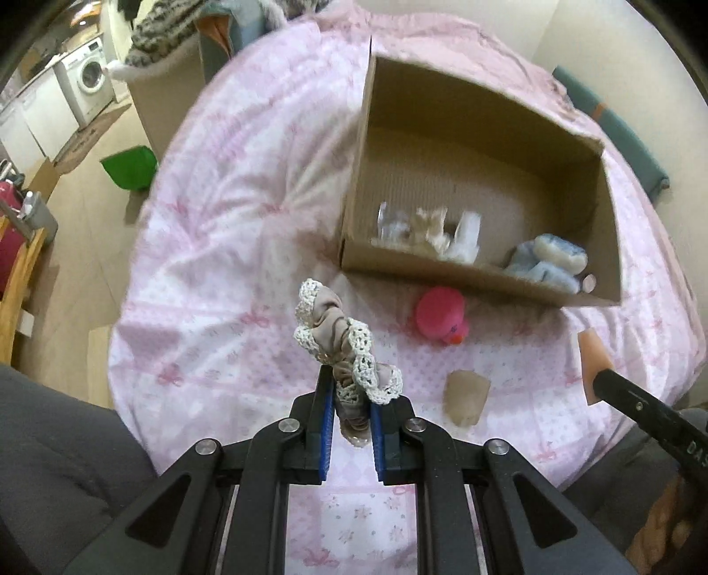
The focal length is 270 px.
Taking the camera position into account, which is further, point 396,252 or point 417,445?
point 396,252

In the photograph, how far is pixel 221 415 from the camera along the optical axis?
174 millimetres

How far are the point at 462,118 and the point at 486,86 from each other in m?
0.05

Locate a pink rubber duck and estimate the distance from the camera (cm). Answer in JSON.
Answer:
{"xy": [443, 314], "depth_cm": 20.4}

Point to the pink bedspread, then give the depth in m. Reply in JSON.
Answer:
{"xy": [230, 248], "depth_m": 0.221}

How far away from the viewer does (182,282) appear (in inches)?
8.36

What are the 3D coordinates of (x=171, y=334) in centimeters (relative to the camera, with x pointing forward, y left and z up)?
(18.8, 14.8, -2.7)

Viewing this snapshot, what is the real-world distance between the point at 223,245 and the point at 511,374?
0.29m

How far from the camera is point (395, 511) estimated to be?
14.5cm

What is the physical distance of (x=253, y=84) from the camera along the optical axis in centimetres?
28.1

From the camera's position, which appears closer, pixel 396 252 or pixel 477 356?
pixel 396 252

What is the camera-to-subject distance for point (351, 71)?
40.8 centimetres

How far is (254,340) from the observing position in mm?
206

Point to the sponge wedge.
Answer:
[593,363]

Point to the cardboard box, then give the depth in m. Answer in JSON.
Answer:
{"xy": [482, 274], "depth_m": 0.172}

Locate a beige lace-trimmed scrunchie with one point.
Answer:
(336, 341)

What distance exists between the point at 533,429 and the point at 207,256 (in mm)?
335

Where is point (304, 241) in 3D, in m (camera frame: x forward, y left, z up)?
(0.232, 0.041, 0.052)

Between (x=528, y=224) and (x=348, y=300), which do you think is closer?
(x=348, y=300)

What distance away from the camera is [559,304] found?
234 mm

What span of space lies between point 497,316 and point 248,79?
0.45 metres

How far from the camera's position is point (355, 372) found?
0.10m

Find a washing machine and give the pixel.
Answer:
[91,84]
